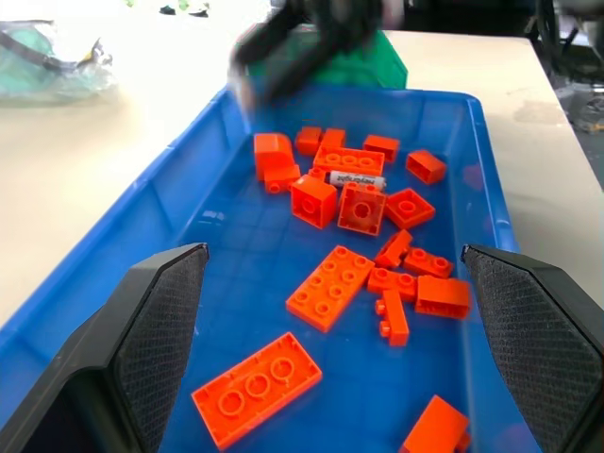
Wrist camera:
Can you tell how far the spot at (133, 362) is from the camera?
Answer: 6.1 cm
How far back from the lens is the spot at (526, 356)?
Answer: 7.4 cm
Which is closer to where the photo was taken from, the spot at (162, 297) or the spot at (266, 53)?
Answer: the spot at (162, 297)
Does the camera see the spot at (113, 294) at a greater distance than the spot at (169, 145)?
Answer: no
